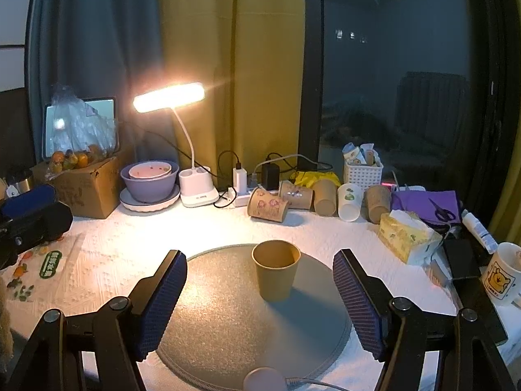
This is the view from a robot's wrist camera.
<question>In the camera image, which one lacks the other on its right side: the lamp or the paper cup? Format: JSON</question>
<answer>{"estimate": "the paper cup"}</answer>
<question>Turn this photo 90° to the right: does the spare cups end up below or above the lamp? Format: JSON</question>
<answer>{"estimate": "below"}</answer>
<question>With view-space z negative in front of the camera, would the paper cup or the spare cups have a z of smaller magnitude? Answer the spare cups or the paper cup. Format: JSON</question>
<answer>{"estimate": "the paper cup"}</answer>
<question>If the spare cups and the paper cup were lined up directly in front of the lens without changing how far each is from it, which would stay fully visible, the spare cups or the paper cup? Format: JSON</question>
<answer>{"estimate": "the paper cup"}</answer>
